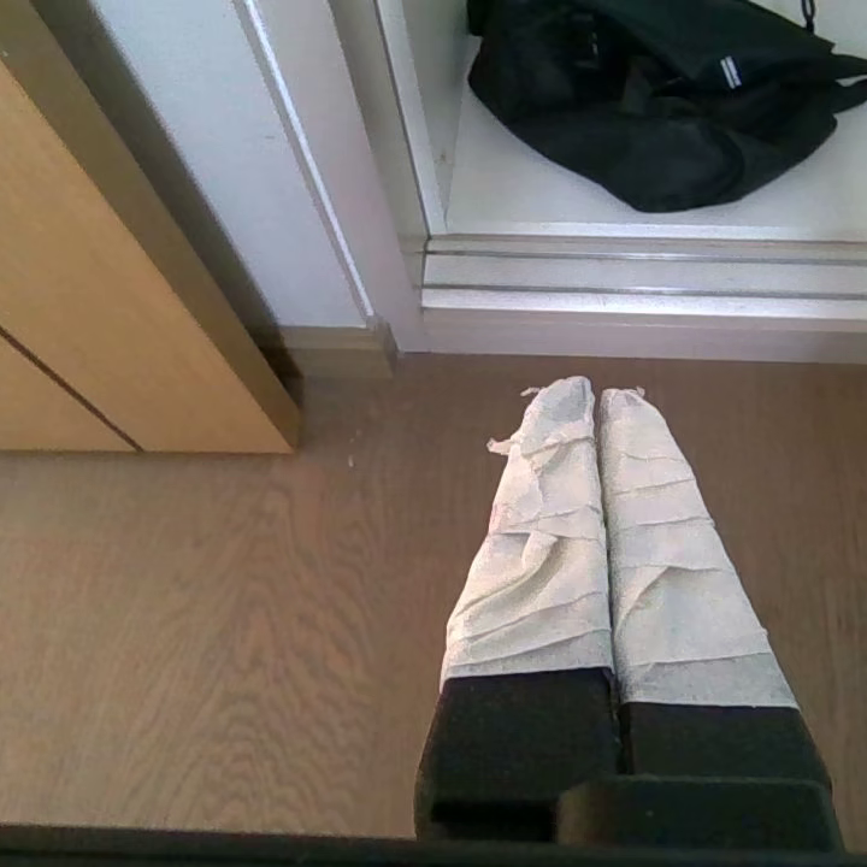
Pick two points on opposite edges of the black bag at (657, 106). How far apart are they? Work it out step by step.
Actual size ~ 39.3 cm
Endpoints: (484, 106), (857, 106)
Apparent size = 857 - 484 = 373 px
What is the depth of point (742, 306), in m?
0.755
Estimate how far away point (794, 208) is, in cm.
79.1
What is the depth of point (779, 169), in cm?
75.3
